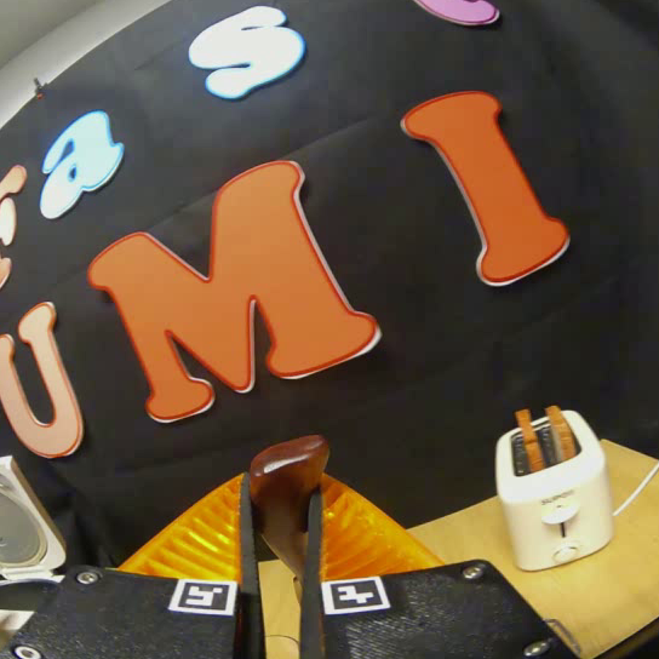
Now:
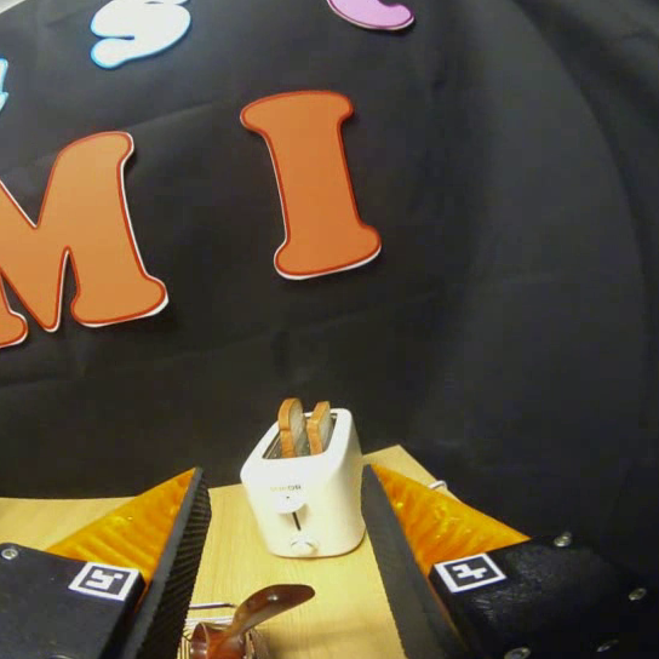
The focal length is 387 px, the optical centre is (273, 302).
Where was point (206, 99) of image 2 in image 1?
[361, 115]
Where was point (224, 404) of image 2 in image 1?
[446, 439]
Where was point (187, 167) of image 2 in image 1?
[359, 188]
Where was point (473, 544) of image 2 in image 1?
on the gripper
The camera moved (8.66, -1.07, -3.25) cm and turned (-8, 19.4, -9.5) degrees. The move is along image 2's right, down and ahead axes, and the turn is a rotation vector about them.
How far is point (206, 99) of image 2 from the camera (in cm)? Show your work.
Same point in image 1: (361, 115)
Lens distortion: too large to triangulate
Depth: about 40.9 cm
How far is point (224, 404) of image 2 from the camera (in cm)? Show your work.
Same point in image 1: (446, 439)
Lens distortion: too large to triangulate
Depth: about 45.8 cm
